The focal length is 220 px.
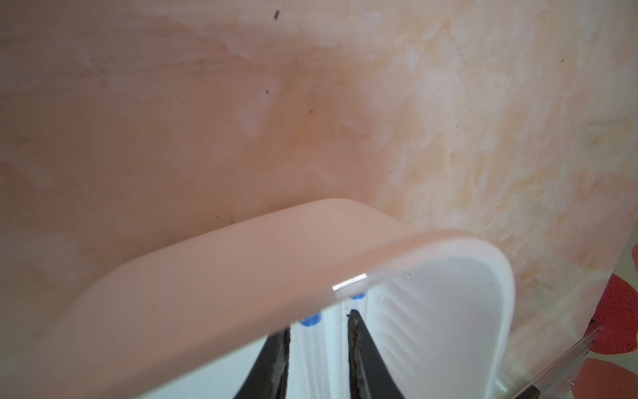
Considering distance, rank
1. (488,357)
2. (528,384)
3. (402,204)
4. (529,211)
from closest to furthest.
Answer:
(488,357) < (402,204) < (529,211) < (528,384)

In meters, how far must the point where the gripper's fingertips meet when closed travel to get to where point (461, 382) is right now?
0.073

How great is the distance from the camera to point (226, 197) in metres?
0.094

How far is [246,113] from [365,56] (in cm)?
5.8

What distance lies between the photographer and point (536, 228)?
8.36 inches

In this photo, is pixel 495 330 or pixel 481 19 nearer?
pixel 495 330

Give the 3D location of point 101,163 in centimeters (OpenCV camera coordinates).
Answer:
(-7.2, -1.0, 7.5)

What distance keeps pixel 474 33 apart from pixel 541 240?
21.7 cm

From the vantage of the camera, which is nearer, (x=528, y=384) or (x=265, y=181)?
(x=265, y=181)

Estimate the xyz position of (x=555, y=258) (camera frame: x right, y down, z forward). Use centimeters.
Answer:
(27.2, 6.6, 25.2)

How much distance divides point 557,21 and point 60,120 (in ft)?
0.830

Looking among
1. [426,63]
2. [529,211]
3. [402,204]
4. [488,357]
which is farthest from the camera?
[529,211]

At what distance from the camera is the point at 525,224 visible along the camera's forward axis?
20.1cm

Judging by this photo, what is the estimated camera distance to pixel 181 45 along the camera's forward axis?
2.92 inches

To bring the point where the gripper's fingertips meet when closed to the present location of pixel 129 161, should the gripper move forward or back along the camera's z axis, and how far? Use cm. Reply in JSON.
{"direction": "back", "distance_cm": 1.7}

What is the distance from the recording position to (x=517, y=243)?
206mm

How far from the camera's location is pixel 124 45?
0.226 ft

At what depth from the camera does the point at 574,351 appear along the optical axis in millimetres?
423

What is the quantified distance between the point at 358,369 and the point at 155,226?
88 mm

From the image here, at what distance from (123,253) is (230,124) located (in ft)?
0.204

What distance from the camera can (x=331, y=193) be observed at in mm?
113

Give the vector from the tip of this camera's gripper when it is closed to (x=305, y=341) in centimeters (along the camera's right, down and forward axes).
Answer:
(-0.6, 3.1, 3.8)

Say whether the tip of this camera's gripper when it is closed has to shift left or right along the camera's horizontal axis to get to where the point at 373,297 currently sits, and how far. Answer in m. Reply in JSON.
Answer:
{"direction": "right", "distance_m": 0.037}

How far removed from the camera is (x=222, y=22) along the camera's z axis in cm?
7.6

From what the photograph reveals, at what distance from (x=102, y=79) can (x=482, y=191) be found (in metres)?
0.212

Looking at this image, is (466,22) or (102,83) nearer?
(102,83)

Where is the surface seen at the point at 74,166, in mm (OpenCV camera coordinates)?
(-78, -9, 73)
